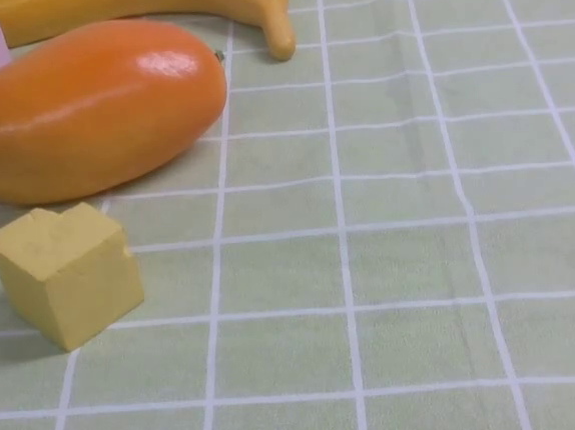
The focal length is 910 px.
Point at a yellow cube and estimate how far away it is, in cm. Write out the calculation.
Pixel: (64, 262)
Endpoints: (35, 210), (103, 328)
Size in pixels = sqrt((103 - 35)^2 + (328 - 210)^2) = 136 px
True size: about 4.9 cm
Depth = focal length * true size / size in pixels = 910 * 4.9 / 136 = 32.8 cm
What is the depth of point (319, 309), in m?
0.32
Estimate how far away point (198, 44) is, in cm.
38.6
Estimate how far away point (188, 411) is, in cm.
29.5
